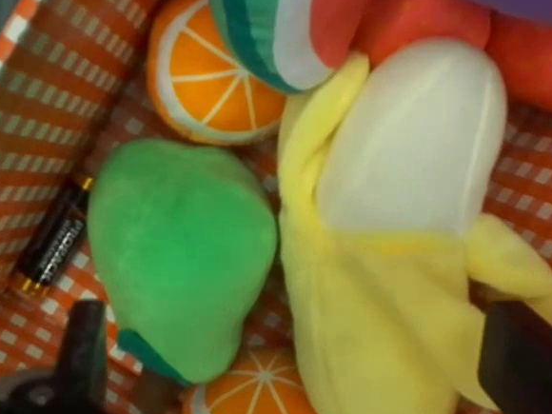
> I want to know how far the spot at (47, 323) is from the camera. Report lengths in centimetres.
25.5 centimetres.
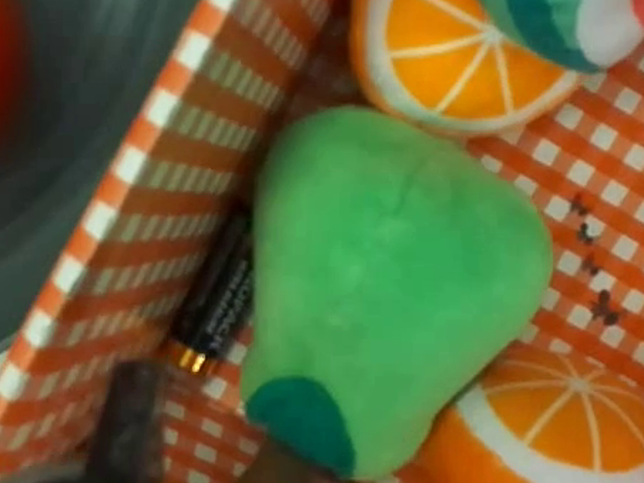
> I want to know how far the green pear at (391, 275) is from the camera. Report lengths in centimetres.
21.6 centimetres.
